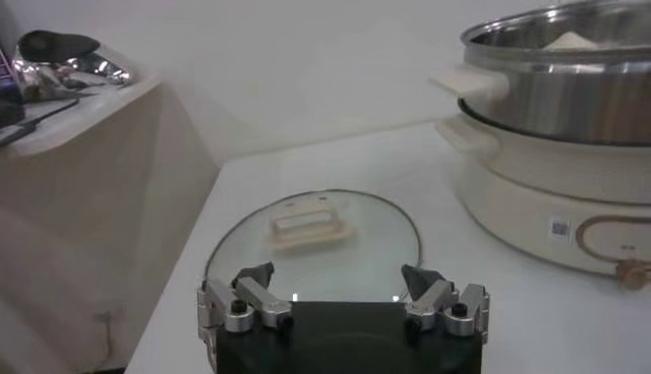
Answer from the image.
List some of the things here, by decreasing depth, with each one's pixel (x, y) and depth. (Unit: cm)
- shiny silver object: [90, 73], 59.0 cm
- glass pot lid: [328, 245], 44.8 cm
- black cable: [20, 130], 39.1 cm
- white electric cooker: [586, 207], 29.9 cm
- shiny silver object: [601, 95], 24.6 cm

